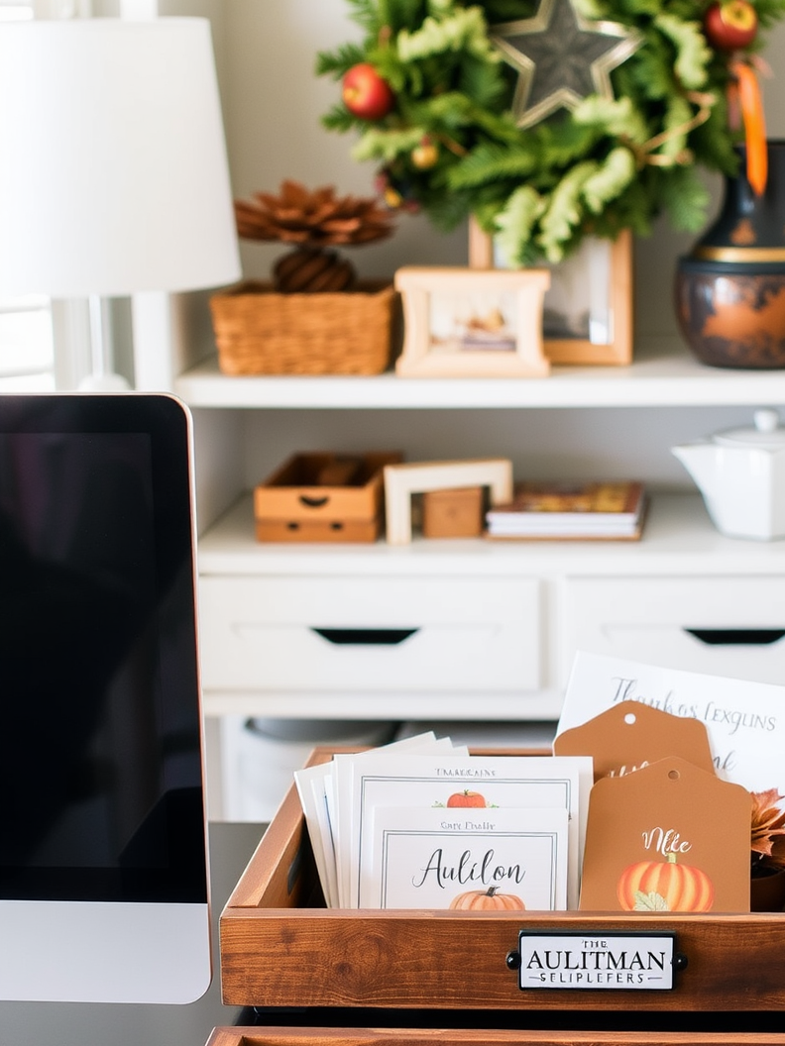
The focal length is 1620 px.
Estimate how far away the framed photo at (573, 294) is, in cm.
231.4
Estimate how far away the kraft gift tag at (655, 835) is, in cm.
101.2
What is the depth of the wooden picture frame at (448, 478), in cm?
231.1
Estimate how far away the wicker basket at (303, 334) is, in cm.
225.8
